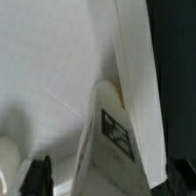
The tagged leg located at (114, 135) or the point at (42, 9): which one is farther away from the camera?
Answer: point at (42, 9)
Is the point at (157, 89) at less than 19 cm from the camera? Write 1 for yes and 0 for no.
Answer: 1
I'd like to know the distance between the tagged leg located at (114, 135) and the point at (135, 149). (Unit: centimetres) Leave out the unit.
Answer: 1.6
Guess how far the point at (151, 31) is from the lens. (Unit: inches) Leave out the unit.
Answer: 5.1
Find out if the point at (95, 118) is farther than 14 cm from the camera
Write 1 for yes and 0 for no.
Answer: 0
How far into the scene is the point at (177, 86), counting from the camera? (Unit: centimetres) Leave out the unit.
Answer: 13.8
